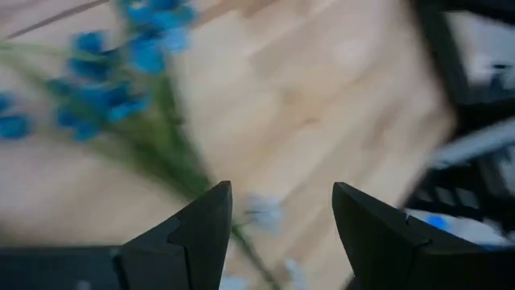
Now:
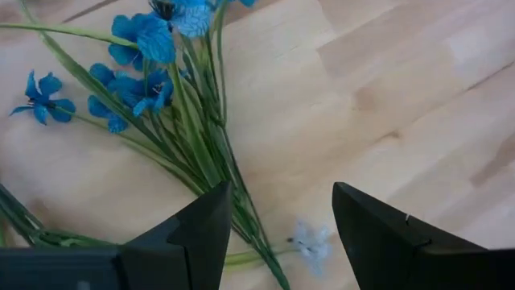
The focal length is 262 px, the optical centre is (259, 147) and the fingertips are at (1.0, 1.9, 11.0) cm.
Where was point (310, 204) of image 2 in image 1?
[258, 182]
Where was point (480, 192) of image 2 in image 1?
[370, 156]
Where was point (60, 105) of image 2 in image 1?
[20, 118]
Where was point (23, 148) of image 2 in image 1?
out of view
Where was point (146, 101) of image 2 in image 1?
[115, 108]
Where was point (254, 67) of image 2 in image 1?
[200, 75]
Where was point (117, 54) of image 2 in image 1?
[79, 68]
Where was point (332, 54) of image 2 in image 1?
[259, 61]
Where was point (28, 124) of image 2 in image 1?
out of view
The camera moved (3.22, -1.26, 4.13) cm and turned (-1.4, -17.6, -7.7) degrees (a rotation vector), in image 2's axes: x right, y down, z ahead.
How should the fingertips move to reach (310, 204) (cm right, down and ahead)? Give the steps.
Match in image 1: (258, 182)
Lens distortion: small
With the camera's turn undone = (258, 182) rotated by (1.4, 17.6, 7.7) degrees = (336, 182)
Shift in x = 336 − 310 = 26 px
Pixels from centre = 336 − 259 = 77 px
Depth = (focal length × move right − pixels from centre × move ahead) / shift = (262 × 3.22 − 77 × 4.13) / 26 = (843.64 − 318.01) / 26 = 525.63 / 26 = 20.2 cm
Right of the camera = (x − centre x) × depth / focal length = (310 − 259) × 20.2 / 262 = 3.9 cm
Down from the camera = (y − centre y) × depth / focal length = (204 − 147) × 20.2 / 262 = 4.4 cm
From the fingertips = (right, down, depth) − fingertips = (3.9, 4.4, 20.2) − (1.0, 1.9, 11.0) = (2.9, 2.5, 9.2) cm
Would closing now pinch that exact spot? no
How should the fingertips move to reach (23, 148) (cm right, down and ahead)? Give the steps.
Match in image 1: out of view, so can't triangulate
Depth by eye ≈ 17.5 cm
Right of the camera ≈ -16.0 cm
Down from the camera ≈ 0.1 cm
From the fingertips = (right, down, depth) − fingertips = (-16.0, 0.1, 17.5) − (1.0, 1.9, 11.0) = (-17.0, -1.8, 6.5) cm
Would closing now pinch that exact spot? no
